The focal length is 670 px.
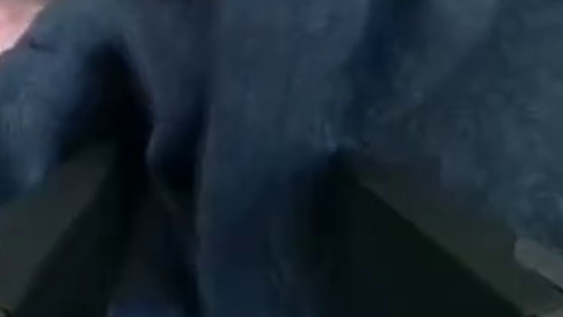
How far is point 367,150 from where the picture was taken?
0.378 ft

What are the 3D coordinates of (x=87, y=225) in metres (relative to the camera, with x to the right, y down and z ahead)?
(-0.025, 0.009, 0.085)

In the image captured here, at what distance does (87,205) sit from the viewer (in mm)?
83

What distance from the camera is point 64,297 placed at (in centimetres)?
7.9

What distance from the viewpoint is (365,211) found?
99 mm

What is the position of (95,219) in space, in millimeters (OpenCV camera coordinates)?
(-25, 8, 88)

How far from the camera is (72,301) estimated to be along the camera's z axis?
3.28 inches

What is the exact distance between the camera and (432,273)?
0.08m

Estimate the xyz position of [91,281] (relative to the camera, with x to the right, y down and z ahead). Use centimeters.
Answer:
(-2.6, 1.7, 9.1)

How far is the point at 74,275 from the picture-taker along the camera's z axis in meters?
0.08

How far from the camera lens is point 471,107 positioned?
122 millimetres

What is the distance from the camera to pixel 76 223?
7.9cm
